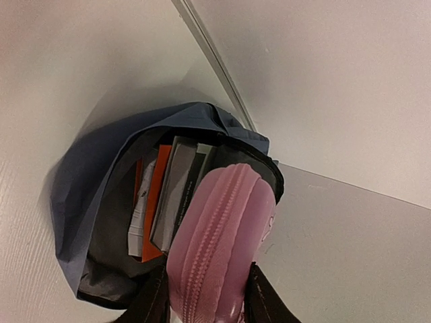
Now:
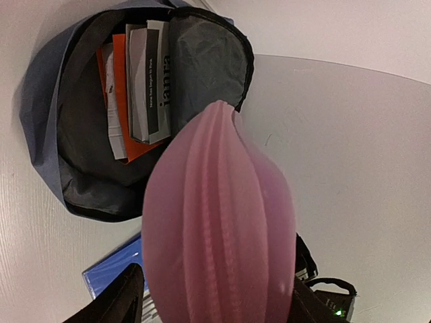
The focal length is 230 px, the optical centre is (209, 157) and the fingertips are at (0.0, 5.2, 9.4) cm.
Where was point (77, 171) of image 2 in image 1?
[92, 262]
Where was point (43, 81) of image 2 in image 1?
[83, 172]
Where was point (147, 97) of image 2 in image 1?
[178, 215]
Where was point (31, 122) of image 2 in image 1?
[63, 214]
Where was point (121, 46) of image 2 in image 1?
[165, 156]
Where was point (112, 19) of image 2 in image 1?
[164, 129]
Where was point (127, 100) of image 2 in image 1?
[156, 208]
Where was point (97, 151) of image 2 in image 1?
[113, 243]
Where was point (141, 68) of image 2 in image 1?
[179, 187]
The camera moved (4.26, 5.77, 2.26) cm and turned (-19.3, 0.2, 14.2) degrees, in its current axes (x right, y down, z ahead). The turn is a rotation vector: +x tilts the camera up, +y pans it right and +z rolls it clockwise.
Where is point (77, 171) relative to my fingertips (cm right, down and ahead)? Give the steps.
Match in image 1: (92, 262)
Lens distortion: too large to triangulate
Depth by eye ~ 24.8 cm
Right of the camera ~ -16.1 cm
Down from the camera ~ 1.8 cm
Offset = (right, down, depth) - fingertips = (-16.1, 1.8, 24.8) - (0.0, 5.2, 9.4) = (-16.1, -3.4, 15.4) cm
Would closing now pinch that exact spot? no
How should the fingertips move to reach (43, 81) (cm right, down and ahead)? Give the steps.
Match in image 1: (83, 172)
Lens distortion: too large to triangulate
Depth by eye ~ 18.8 cm
Right of the camera ~ -17.5 cm
Down from the camera ~ -7.9 cm
Offset = (right, down, depth) - fingertips = (-17.5, -7.9, 18.8) - (0.0, 5.2, 9.4) = (-17.5, -13.1, 9.4) cm
Would closing now pinch that exact spot? no
